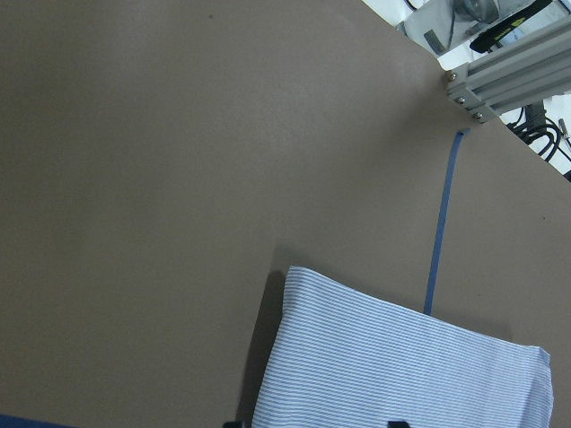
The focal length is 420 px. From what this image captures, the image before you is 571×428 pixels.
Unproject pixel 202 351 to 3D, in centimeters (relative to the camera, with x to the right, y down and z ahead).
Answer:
(-5.3, 8.8, 26.8)

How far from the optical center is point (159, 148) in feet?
0.90

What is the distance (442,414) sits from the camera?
37.3 cm

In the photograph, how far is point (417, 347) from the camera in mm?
369

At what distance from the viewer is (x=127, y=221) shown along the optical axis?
255 millimetres

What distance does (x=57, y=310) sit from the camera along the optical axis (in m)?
0.23

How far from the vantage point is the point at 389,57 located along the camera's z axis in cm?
41.0

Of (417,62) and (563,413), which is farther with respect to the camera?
(563,413)

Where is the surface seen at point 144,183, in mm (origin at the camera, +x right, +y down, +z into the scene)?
(-89, -19, 264)

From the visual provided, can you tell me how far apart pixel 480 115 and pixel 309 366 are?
1.092 ft

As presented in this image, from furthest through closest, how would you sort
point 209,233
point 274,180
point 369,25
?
point 369,25 → point 274,180 → point 209,233

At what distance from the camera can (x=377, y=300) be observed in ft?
1.12

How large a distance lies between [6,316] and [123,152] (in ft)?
0.36

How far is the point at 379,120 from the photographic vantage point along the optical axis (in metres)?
0.39

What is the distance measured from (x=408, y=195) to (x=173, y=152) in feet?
0.74

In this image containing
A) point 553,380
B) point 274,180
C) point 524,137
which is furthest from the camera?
point 524,137

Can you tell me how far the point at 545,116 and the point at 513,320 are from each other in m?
0.47

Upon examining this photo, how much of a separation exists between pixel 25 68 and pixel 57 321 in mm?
144

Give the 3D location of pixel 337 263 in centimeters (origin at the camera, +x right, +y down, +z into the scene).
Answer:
(4.2, 4.0, 33.8)

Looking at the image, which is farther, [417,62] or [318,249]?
[417,62]

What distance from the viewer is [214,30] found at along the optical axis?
1.011 ft

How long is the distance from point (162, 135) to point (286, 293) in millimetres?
138

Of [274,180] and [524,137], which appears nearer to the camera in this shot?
[274,180]
